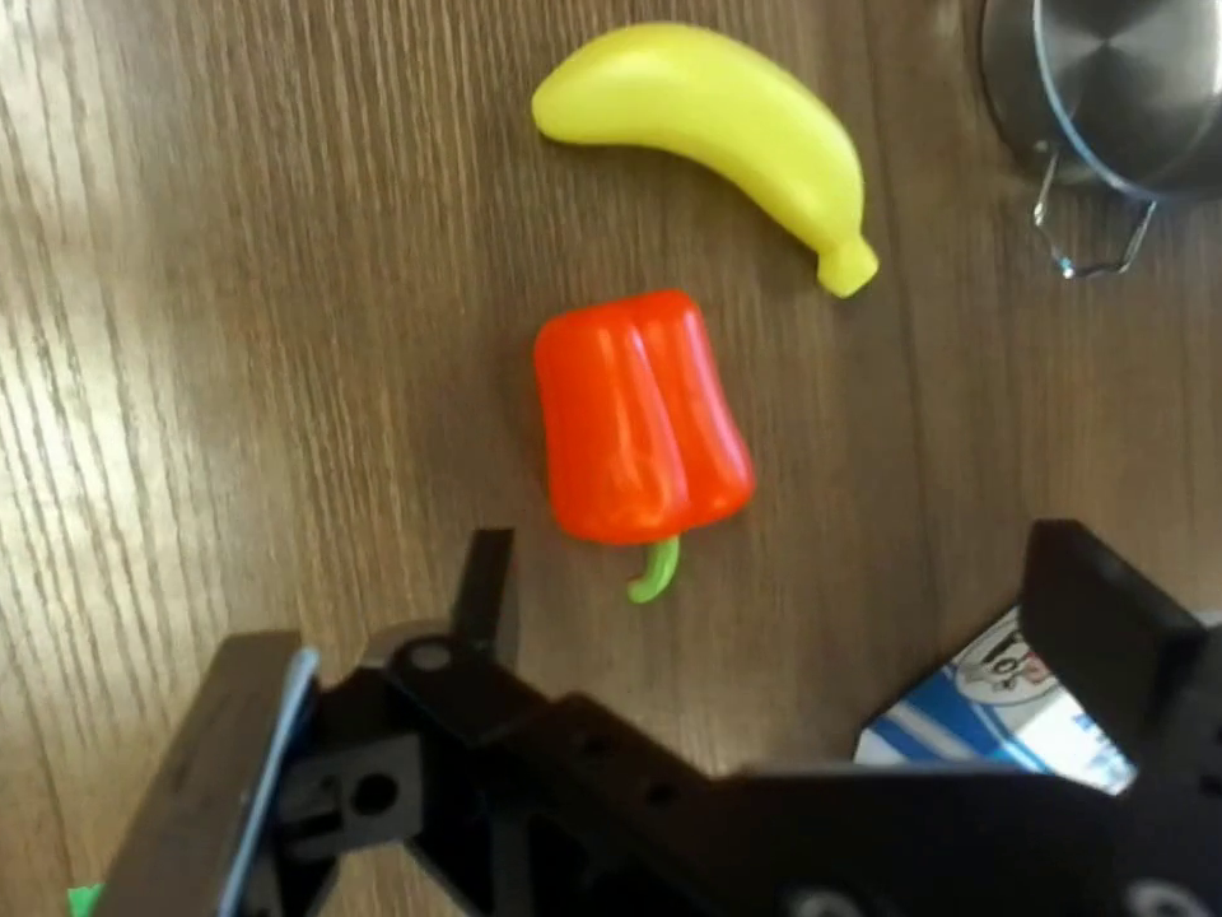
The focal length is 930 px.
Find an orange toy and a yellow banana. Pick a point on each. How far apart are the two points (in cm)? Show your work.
Orange toy: at (634, 415), depth ≈ 22.0 cm
Yellow banana: at (733, 111), depth ≈ 21.7 cm
Offset across the image ≈ 7.4 cm
Depth offset = 22.0 - 21.7 = 0.3 cm
Straight-line distance = √(offset across the image² + depth offset²) = √(7.4² + 0.3²) = 7.4 cm
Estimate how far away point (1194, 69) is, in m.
0.282
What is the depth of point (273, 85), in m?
0.218
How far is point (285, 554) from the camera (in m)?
0.235
